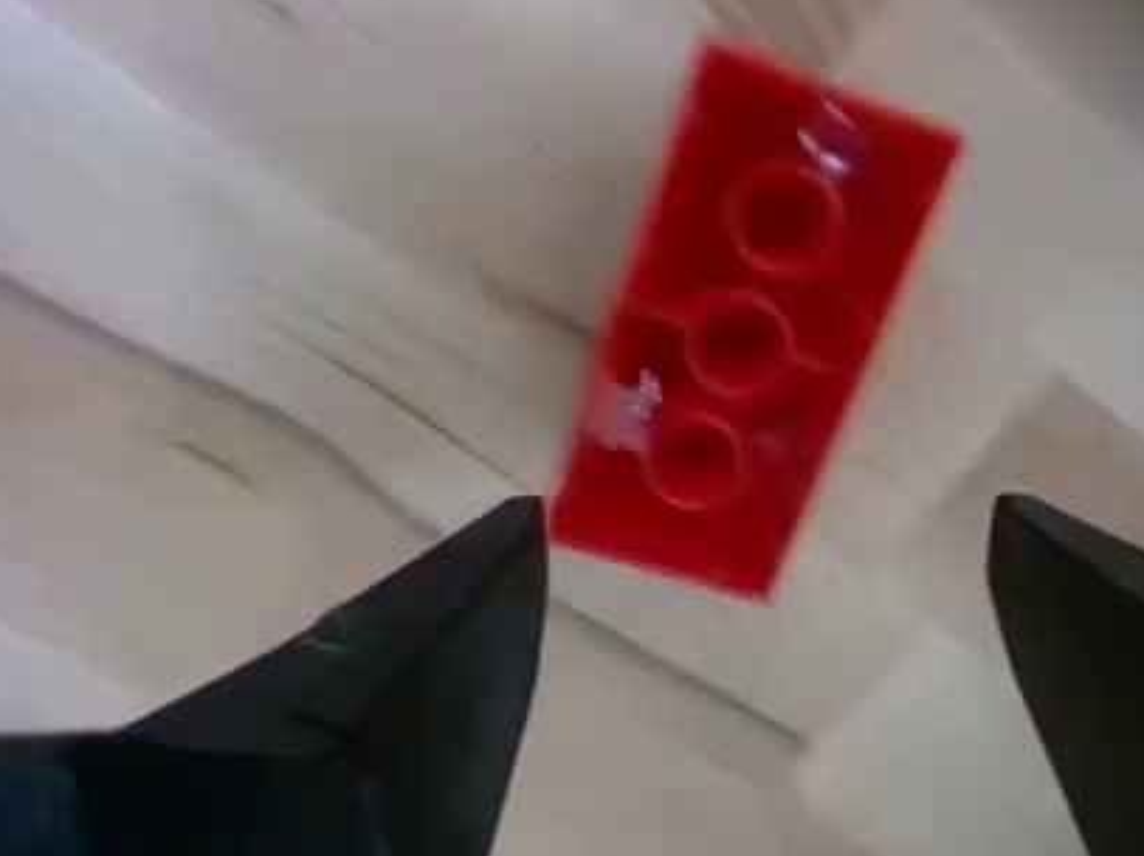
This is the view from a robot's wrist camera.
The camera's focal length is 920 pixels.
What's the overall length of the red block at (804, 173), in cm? Around 6.3cm.
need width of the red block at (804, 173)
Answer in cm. Around 3.1cm.
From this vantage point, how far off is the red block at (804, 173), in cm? Around 10.5cm.
